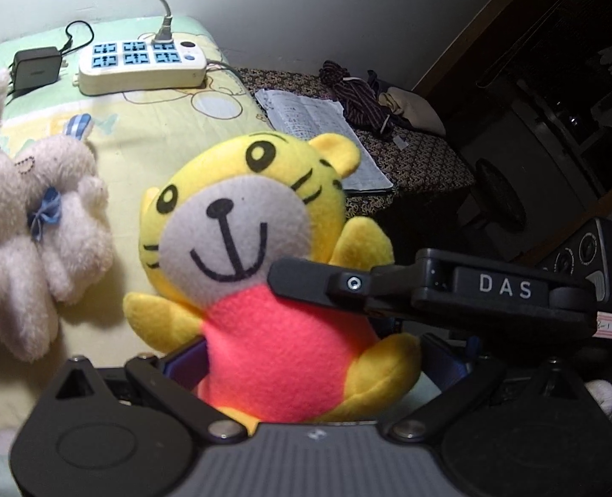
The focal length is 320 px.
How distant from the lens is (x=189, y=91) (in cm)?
34.7

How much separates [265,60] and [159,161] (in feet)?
1.85

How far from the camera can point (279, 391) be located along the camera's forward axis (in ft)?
0.39

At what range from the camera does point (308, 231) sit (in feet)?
0.43

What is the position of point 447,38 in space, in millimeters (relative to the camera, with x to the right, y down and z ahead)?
(501, -774, 879)

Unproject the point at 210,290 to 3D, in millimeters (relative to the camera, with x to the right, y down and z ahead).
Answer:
(-40, 17, 126)

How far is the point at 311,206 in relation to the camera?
13.0cm

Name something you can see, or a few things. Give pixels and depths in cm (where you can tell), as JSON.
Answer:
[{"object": "power strip", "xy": [140, 65], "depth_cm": 28.7}, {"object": "yellow tiger plush", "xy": [263, 249], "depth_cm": 12.5}, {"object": "yellow bedsheet", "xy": [148, 147], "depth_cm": 27.5}, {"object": "white rabbit plush", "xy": [34, 232]}, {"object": "notebook", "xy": [305, 115], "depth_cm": 62.3}]

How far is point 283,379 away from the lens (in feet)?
0.39

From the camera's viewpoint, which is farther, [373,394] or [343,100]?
[343,100]

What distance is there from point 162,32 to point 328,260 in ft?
1.29

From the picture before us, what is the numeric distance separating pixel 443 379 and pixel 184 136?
1.040 feet

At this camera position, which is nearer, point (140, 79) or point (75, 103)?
point (75, 103)

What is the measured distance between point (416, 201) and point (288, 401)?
755mm

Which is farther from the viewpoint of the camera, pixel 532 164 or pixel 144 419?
pixel 532 164

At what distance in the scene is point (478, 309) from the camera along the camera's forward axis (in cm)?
8.4

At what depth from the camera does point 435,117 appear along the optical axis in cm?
96.4

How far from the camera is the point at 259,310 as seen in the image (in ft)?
0.41
